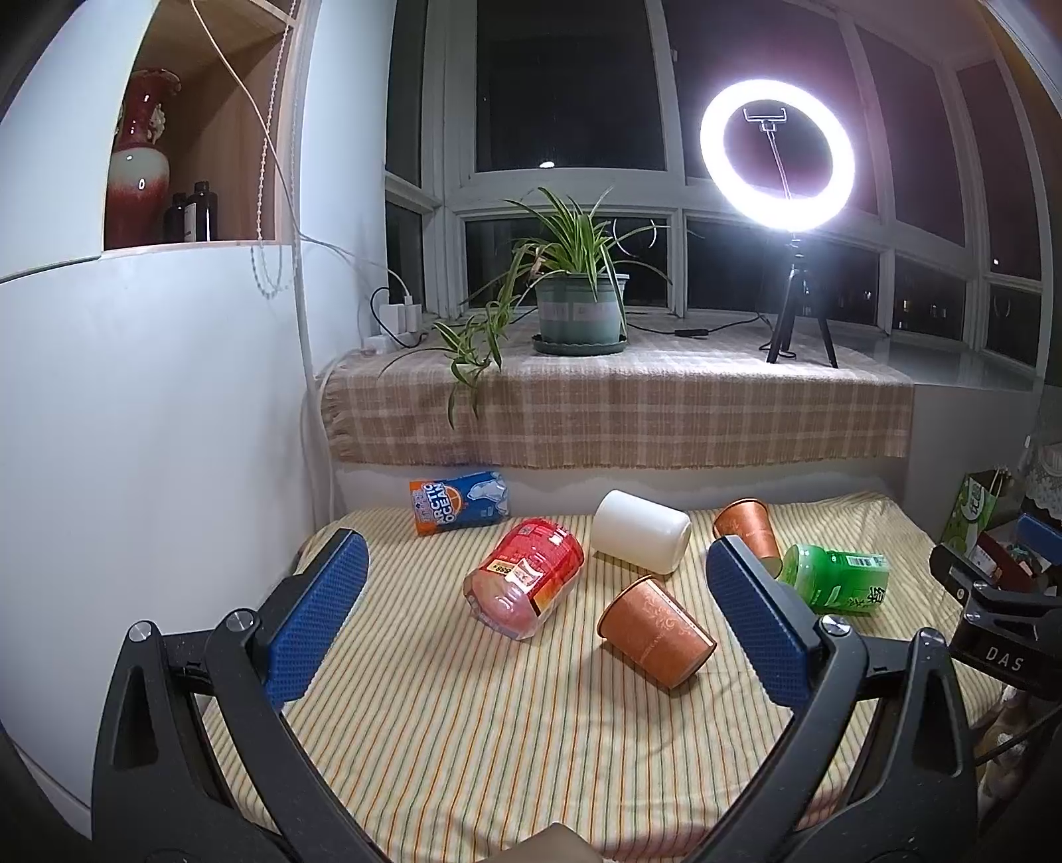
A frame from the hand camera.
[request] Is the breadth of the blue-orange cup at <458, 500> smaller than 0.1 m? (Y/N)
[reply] Y
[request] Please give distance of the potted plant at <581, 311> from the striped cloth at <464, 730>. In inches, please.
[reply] 19.9 in
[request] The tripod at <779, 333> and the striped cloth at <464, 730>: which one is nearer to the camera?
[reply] The striped cloth
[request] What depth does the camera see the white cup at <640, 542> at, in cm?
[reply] 39.0 cm
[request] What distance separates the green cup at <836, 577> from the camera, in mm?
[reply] 286 mm
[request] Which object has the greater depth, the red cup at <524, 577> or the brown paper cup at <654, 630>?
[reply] The red cup
